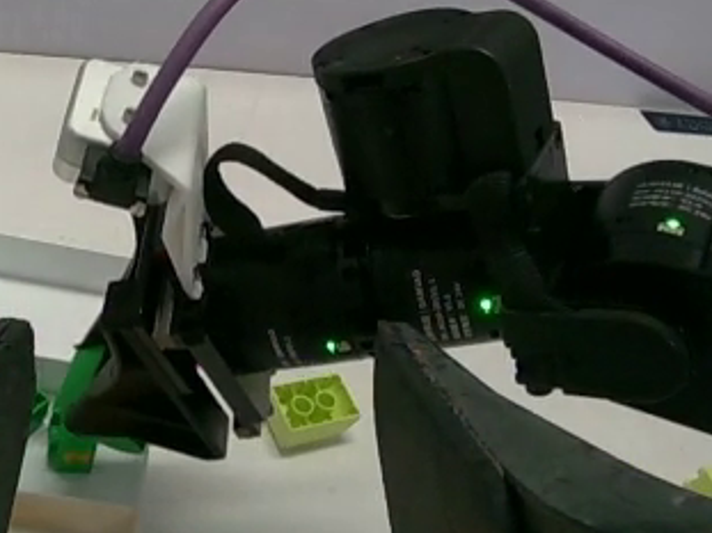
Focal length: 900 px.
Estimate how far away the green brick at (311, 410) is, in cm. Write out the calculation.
Real size ≈ 3.7 cm
Endpoints: (304, 381), (320, 443)
Size in pixels = sqrt((320 - 304)^2 + (443 - 381)^2) = 64 px
Depth = focal length * real size / size in pixels = 900 * 3.7 / 64 = 52.0 cm
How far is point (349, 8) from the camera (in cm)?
74.8
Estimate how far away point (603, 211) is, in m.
0.284
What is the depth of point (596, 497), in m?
0.076
